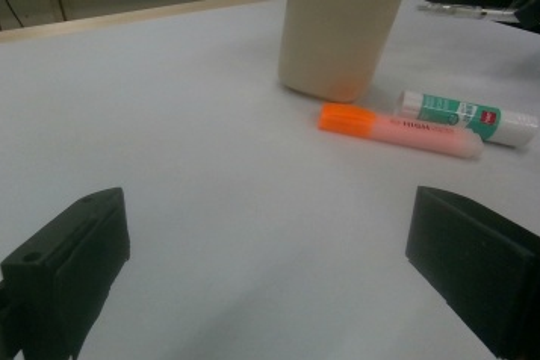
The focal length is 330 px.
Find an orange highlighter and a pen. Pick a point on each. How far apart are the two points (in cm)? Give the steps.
Orange highlighter: at (345, 118), depth ≈ 25.2 cm
Pen: at (508, 17), depth ≈ 32.3 cm
Gap across the image ≈ 21.9 cm
Depth gap = 32.3 − 25.2 = 7.1 cm
Total distance = √(gap across the image² + depth gap²) = √(21.9² + 7.1²) = 23.0 cm
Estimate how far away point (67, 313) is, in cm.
6.3
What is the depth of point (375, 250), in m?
0.18
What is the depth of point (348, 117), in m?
0.25
